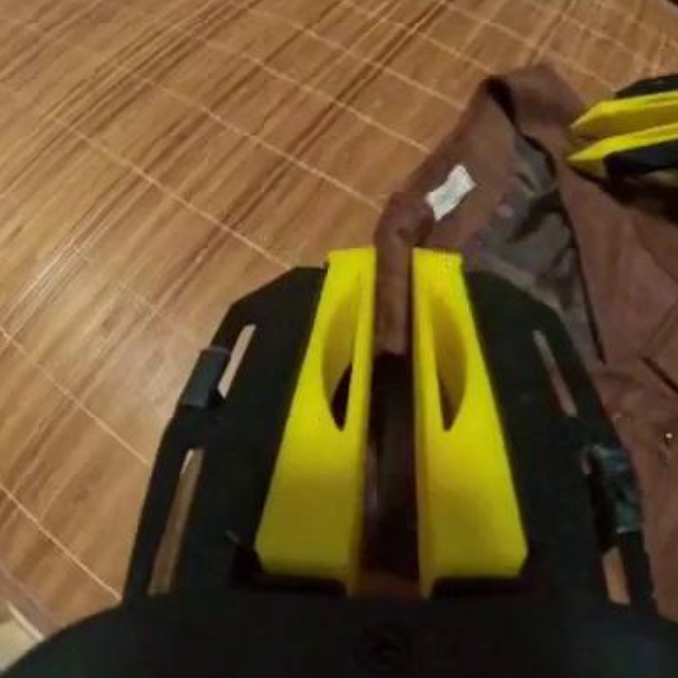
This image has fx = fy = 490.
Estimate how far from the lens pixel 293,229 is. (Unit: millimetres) 333 millimetres
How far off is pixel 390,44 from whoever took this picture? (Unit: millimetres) 395 millimetres
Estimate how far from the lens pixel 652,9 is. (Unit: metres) 0.439 metres
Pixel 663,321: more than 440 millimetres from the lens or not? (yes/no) no
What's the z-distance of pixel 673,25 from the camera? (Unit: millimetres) 431 millimetres
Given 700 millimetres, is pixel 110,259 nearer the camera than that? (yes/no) yes
